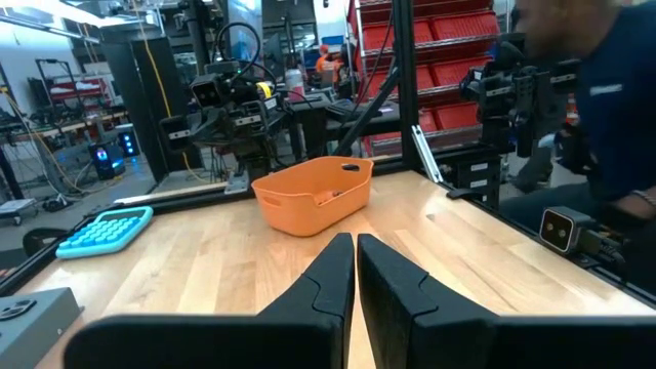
What's the distance from my viewpoint to point (257, 80)? Answer in a sentence.
Answer: Point (257, 80) sits about 65.0 centimetres away.
From this vantage point, how far off is point (208, 287)? Answer in a sentence.
Answer: Point (208, 287) sits about 43.0 centimetres away.
When you look at this photo, can you tell me which of the two, point (308, 123) or point (186, 226), is positioned farther away from the camera that took it? Answer in a sentence.
Answer: Point (308, 123) is further.
